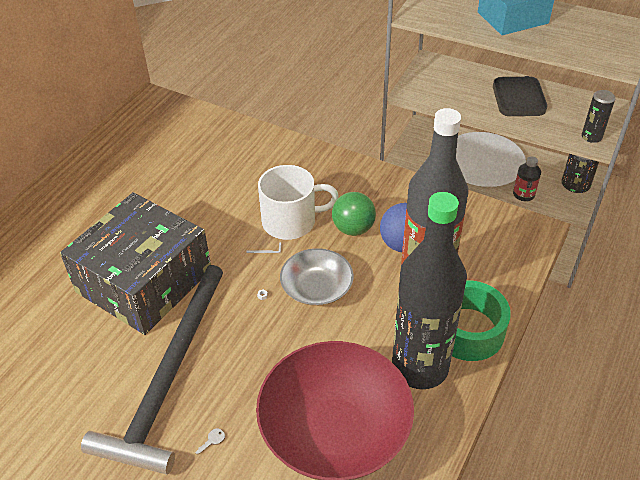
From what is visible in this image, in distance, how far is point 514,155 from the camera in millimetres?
2286

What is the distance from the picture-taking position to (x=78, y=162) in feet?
4.269

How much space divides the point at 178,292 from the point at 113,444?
0.242m

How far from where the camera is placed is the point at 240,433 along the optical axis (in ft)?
3.119

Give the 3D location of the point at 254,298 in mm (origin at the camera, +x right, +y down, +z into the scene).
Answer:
(-94, 84, 1095)

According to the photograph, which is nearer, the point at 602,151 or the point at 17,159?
the point at 17,159

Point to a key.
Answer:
(212, 440)

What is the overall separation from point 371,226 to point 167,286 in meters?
0.316

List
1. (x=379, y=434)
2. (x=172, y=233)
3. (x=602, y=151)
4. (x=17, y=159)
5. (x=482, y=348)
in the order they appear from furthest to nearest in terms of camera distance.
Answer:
(x=602, y=151) → (x=17, y=159) → (x=172, y=233) → (x=482, y=348) → (x=379, y=434)

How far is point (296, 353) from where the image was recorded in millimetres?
967

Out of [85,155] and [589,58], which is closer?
[85,155]

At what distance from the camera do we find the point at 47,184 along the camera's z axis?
1.265 m

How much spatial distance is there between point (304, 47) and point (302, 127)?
520 millimetres

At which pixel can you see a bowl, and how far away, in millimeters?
[316, 276], 1116 millimeters

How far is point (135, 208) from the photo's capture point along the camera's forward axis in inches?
43.24

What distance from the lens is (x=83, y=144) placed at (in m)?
1.333

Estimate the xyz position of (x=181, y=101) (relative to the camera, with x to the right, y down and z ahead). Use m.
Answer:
(-0.255, -0.255, 1.412)

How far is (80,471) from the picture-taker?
3.018ft

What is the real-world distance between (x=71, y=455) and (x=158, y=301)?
226 millimetres
